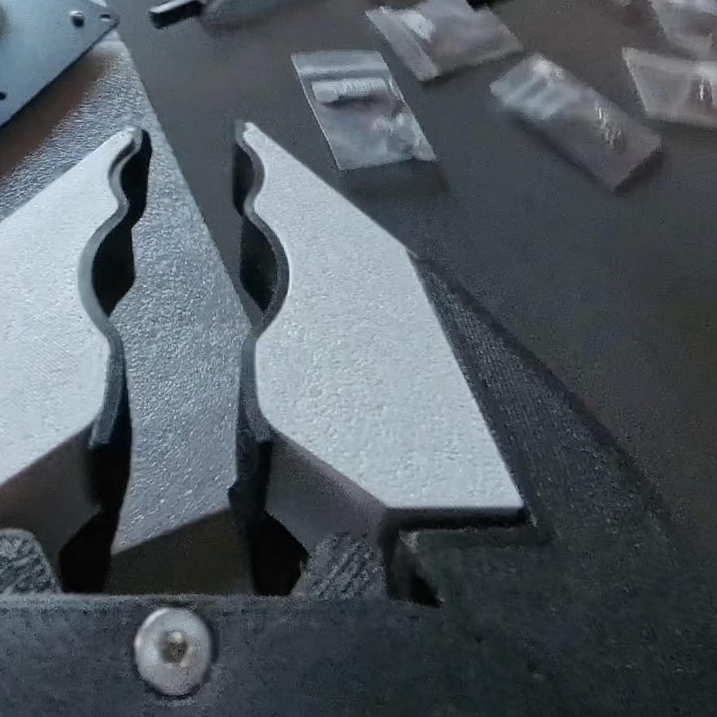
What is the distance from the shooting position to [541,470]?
0.256 ft

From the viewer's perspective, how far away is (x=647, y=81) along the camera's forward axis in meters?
0.31

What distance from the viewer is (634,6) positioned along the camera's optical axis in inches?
13.16

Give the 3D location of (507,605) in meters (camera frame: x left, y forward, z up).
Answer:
(-0.011, 0.068, -0.019)

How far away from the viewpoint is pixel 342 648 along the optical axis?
58 mm

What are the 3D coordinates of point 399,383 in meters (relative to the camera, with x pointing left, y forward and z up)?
(-0.004, 0.083, -0.002)

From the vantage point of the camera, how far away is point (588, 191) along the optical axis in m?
0.27

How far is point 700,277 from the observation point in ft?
0.86

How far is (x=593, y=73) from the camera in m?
0.30

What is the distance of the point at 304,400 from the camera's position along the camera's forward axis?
0.08 m

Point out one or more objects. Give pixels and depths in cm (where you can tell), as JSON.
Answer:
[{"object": "dark desk", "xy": [599, 342], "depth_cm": 23.6}, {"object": "clear bag", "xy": [361, 108]}]
